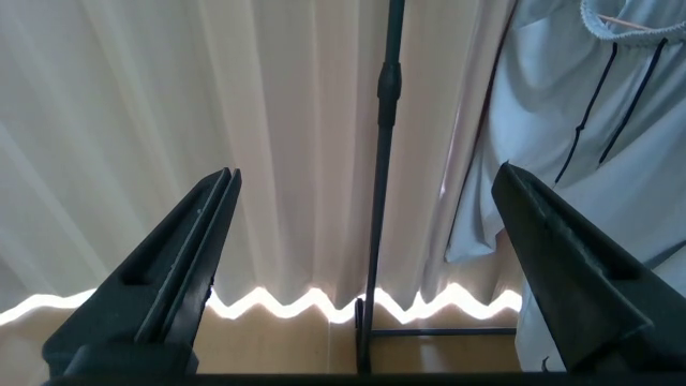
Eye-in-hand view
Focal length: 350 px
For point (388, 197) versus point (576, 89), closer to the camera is point (576, 89).
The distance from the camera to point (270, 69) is 65.0 cm.
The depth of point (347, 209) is 88.5 cm.
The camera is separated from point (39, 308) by 116.9 cm.
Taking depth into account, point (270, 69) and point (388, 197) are 43.3 cm apart.
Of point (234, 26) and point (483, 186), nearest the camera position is point (234, 26).
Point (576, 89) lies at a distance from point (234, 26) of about 56.9 cm.
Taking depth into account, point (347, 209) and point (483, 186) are 32.4 cm apart.
